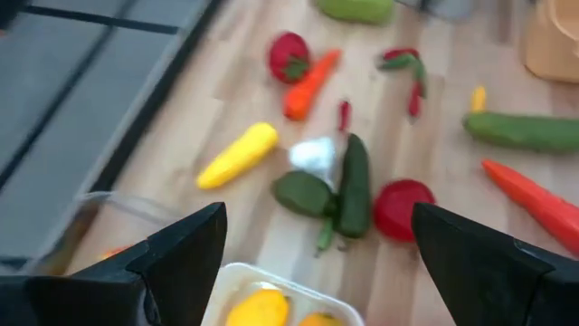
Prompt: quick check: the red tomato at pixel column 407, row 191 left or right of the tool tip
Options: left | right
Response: right

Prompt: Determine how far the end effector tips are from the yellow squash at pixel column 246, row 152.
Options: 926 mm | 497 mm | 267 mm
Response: 267 mm

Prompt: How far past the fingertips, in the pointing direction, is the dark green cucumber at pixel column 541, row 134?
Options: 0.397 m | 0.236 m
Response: 0.236 m

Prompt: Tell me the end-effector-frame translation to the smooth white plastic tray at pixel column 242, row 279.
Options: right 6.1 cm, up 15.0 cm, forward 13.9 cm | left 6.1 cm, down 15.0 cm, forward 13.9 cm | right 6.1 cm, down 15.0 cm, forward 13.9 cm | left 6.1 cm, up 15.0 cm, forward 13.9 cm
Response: left 6.1 cm, down 15.0 cm, forward 13.9 cm

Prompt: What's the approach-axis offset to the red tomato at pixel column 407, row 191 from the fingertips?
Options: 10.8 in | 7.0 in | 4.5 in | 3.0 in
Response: 7.0 in

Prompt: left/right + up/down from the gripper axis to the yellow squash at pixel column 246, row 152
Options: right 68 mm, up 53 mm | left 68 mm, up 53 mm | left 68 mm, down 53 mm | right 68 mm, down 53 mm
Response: left 68 mm, down 53 mm

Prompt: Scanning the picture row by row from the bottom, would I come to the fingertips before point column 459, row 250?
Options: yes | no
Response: no

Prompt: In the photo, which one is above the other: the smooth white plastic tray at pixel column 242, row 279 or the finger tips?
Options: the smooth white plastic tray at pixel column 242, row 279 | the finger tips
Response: the finger tips

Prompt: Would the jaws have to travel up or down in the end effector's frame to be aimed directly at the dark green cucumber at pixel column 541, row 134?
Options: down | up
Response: down

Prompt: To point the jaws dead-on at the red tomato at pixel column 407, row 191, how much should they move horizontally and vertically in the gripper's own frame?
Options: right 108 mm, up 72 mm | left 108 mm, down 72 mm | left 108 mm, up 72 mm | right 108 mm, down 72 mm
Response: right 108 mm, down 72 mm

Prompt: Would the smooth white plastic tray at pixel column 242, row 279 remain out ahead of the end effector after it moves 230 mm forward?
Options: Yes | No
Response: No

